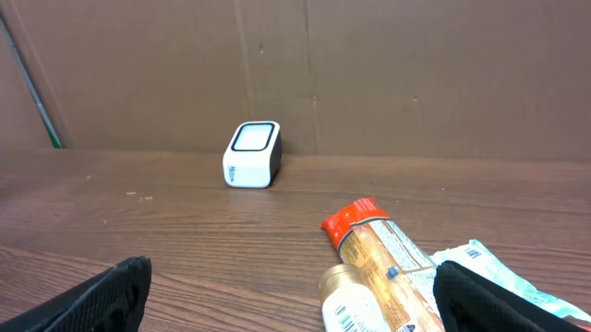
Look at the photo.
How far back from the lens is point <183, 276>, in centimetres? 36 cm.
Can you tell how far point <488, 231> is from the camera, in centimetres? 38 cm.
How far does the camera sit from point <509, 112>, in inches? 20 in.
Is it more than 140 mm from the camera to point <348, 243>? Yes.
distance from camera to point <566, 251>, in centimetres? 34 cm.
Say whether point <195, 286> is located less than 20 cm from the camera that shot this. No.
